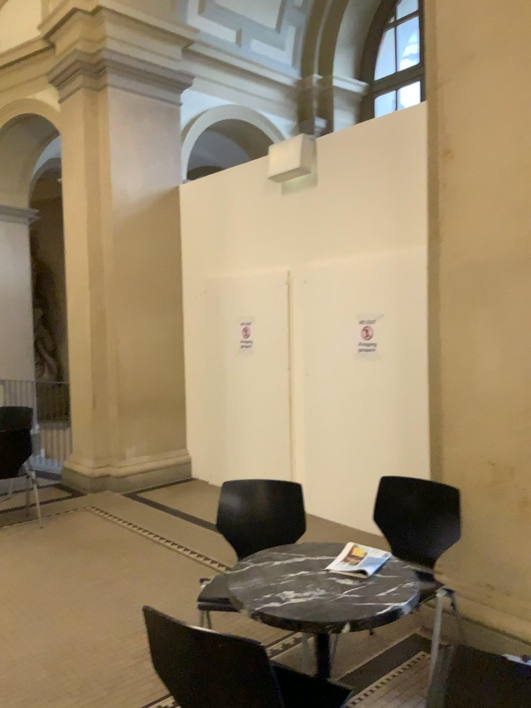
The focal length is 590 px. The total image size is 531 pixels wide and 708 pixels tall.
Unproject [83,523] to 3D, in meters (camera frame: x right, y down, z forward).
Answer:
(-1.47, 1.37, 4.75)

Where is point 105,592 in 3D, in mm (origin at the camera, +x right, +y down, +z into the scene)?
(-963, 1430, 3529)

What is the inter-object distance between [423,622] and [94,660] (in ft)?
5.39

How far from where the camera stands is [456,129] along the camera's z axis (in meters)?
2.85

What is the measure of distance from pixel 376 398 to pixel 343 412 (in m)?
0.35

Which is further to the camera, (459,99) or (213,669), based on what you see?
(459,99)

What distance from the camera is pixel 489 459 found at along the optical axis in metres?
2.80

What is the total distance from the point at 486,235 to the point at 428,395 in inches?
33.4

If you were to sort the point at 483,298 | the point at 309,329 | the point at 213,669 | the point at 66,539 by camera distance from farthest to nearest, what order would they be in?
the point at 309,329 → the point at 66,539 → the point at 483,298 → the point at 213,669

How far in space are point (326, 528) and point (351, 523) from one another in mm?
209

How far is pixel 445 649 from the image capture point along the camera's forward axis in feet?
8.68

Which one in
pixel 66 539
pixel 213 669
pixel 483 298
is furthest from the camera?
pixel 66 539

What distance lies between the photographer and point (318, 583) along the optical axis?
1943 mm

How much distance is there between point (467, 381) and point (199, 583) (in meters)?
1.91

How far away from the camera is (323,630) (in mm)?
1760

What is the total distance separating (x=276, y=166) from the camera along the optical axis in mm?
4980

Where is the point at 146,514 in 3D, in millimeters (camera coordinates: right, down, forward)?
(-1002, 1357, 4945)

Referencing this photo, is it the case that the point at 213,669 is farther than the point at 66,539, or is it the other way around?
the point at 66,539

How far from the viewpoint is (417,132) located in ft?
13.5

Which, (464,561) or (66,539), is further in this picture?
(66,539)

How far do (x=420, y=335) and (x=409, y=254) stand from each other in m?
0.58

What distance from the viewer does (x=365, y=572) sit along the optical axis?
203 cm

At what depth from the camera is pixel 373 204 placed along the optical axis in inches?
175
